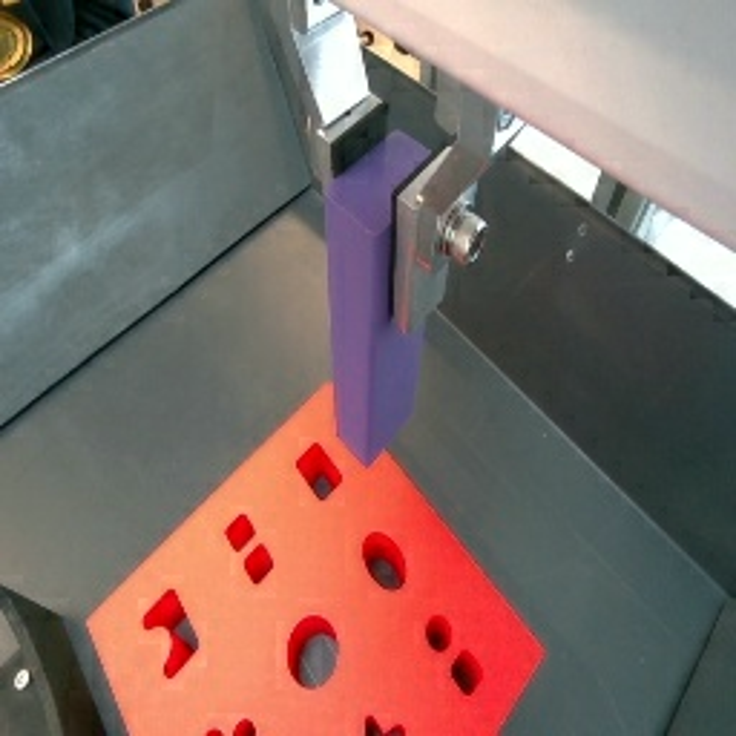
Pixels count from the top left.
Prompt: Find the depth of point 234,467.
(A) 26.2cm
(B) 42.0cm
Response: B

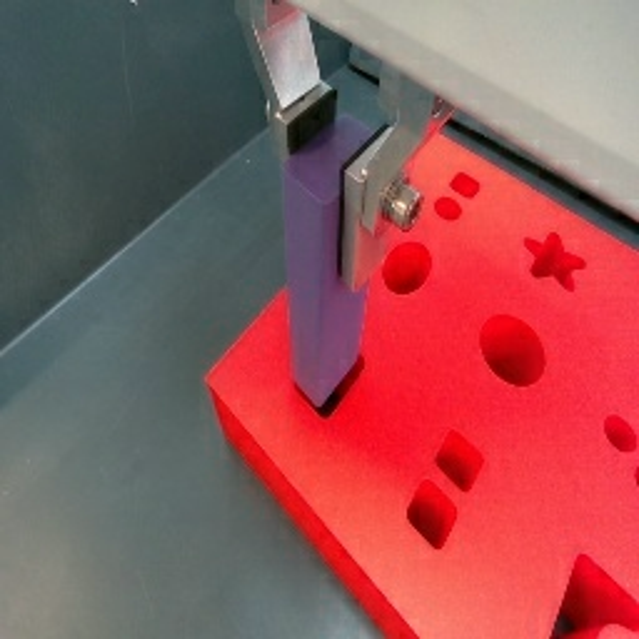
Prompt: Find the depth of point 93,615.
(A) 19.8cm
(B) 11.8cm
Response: A

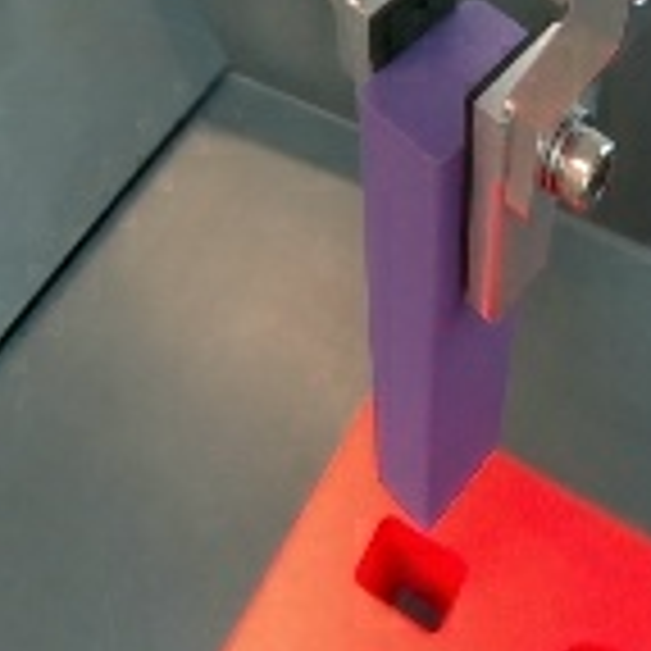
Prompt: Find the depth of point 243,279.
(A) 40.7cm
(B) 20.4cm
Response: A

